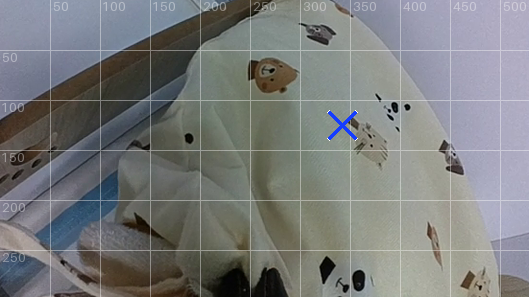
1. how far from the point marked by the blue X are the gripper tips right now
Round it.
11 centimeters
